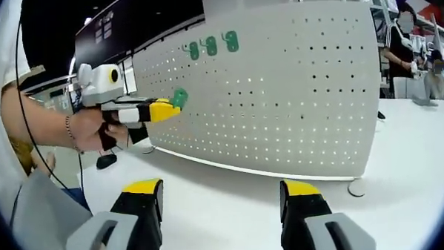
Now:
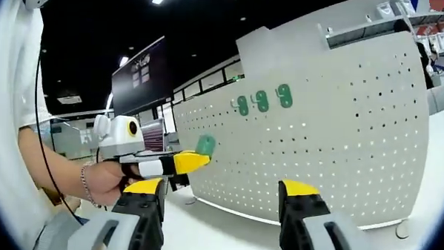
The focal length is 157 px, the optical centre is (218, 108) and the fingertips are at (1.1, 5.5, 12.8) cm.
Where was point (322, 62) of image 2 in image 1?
[273, 15]
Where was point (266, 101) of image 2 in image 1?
[215, 46]
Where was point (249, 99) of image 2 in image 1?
[199, 43]
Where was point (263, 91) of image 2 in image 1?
[212, 37]
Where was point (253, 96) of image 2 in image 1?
[202, 40]
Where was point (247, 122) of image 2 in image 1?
[198, 66]
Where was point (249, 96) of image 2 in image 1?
[199, 41]
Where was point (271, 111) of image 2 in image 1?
[219, 55]
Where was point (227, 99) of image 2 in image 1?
[180, 45]
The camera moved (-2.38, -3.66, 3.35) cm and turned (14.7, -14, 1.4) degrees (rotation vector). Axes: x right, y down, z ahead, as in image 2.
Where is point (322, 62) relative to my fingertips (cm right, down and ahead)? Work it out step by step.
Same point in image 1: (273, 15)
Lens distortion: too large to triangulate
Depth: about 21.9 cm
Right of the camera: about 17.9 cm
Down from the camera: about -7.9 cm
From the fingertips = (right, down, depth) - fingertips = (17.9, -7.9, 21.9) - (1.1, 5.5, 12.8) = (16.8, -13.4, 9.1) cm
Between the fingers? no
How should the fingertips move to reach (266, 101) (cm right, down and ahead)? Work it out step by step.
Same point in image 1: (215, 46)
Lens distortion: too large to triangulate
Depth: about 30.8 cm
Right of the camera: about 9.6 cm
Down from the camera: about -1.4 cm
From the fingertips = (right, down, depth) - fingertips = (9.6, -1.4, 30.8) - (1.1, 5.5, 12.8) = (8.5, -6.9, 18.0) cm
Between the fingers? no
